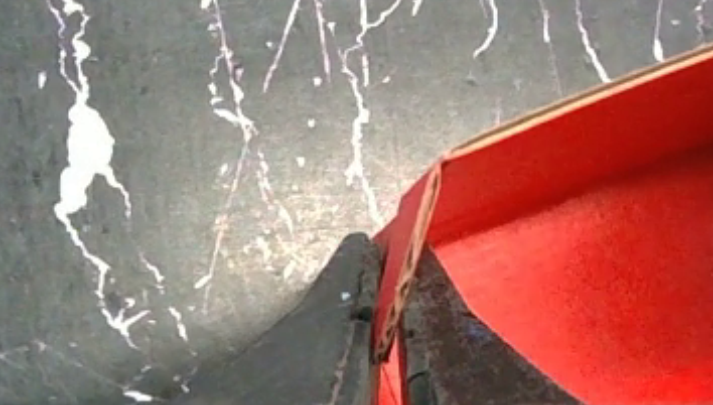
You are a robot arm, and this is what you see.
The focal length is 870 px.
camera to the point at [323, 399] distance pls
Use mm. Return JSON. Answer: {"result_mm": 82}
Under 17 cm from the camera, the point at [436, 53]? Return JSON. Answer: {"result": false}
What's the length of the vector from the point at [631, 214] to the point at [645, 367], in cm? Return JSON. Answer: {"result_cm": 3.9}
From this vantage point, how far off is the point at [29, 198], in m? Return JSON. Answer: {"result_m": 0.216}
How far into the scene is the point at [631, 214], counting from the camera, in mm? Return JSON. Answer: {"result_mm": 222}
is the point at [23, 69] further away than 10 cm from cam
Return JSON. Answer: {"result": true}
